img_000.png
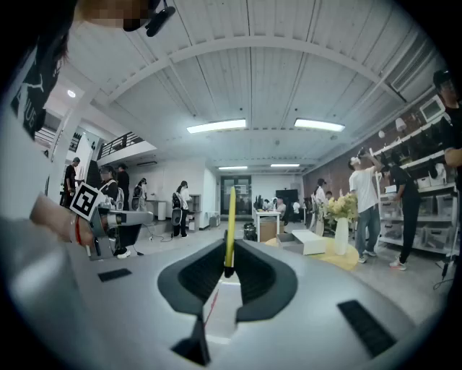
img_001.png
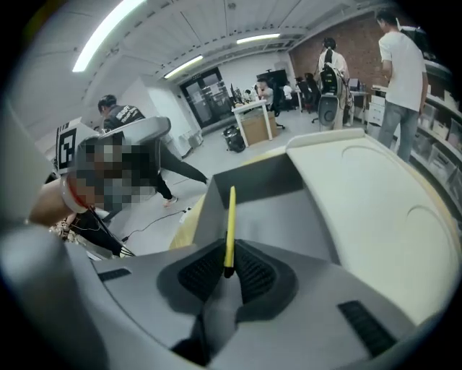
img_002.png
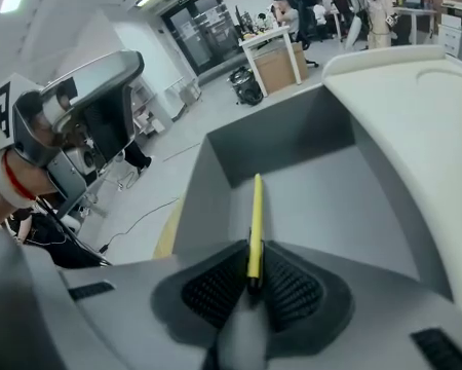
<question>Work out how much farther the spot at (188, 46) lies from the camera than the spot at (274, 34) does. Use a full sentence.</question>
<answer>The spot at (188, 46) is farther from the camera than the spot at (274, 34) by 254 cm.</answer>
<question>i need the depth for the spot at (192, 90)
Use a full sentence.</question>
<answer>The range from the camera to the spot at (192, 90) is 350 cm.</answer>
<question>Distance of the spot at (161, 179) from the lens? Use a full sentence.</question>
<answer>The camera sees the spot at (161, 179) at a depth of 214 cm.</answer>
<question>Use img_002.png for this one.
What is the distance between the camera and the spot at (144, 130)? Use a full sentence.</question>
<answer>Relative to the camera, the spot at (144, 130) sits at a depth of 310 cm.</answer>
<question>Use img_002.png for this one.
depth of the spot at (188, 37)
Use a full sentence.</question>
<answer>The camera sees the spot at (188, 37) at a depth of 359 cm.</answer>
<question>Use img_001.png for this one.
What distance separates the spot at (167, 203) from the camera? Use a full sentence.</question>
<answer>The spot at (167, 203) appears at a camera distance of 187 cm.</answer>
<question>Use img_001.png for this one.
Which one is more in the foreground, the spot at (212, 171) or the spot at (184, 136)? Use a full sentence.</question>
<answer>In the depth comparison of the spot at (212, 171) and the spot at (184, 136), the closer one is the spot at (212, 171).</answer>
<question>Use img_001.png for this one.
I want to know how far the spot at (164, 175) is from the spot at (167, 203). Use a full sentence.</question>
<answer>Going straight from the spot at (164, 175) to the spot at (167, 203) covers 148 cm.</answer>
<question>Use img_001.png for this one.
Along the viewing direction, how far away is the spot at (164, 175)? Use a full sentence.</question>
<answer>The camera sees the spot at (164, 175) at a depth of 295 cm.</answer>
